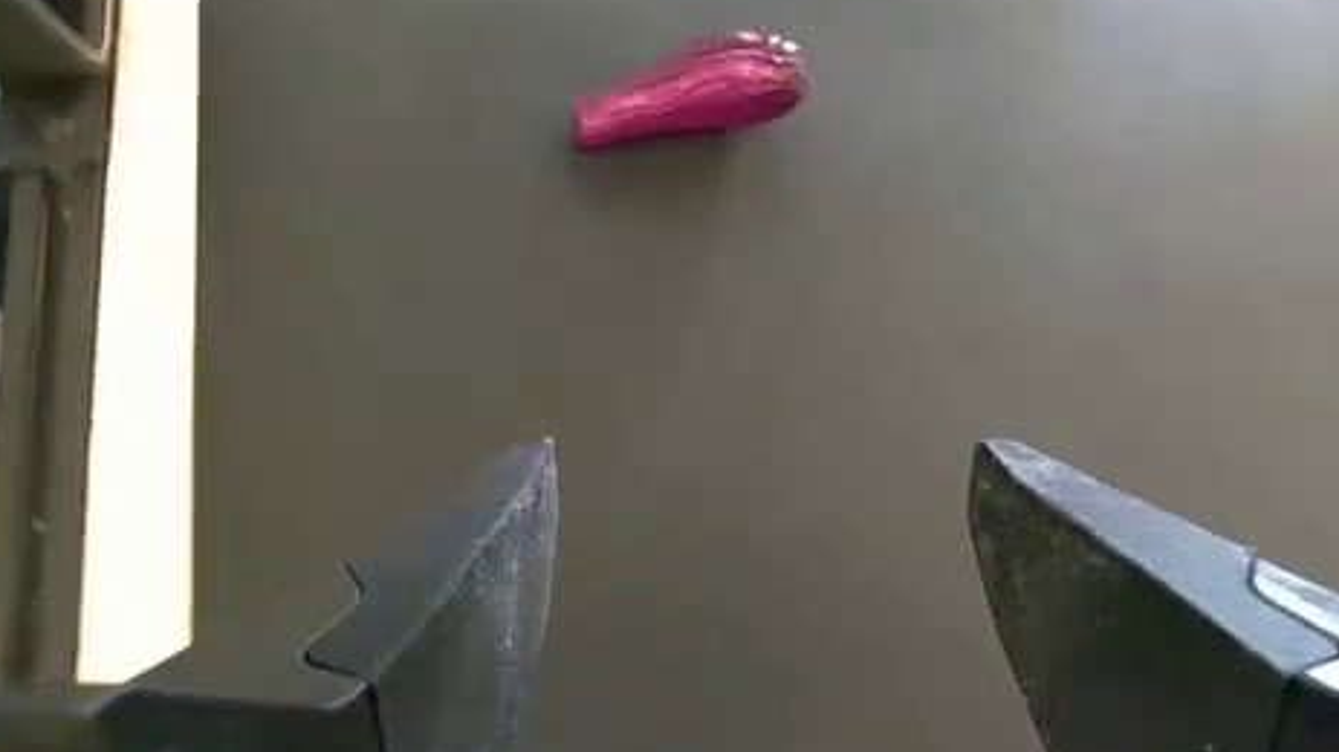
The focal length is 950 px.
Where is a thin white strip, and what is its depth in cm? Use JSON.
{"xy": [140, 455], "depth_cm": 22.2}
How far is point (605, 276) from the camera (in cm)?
24.6
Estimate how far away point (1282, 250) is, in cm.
27.1
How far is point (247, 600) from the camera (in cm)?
21.5
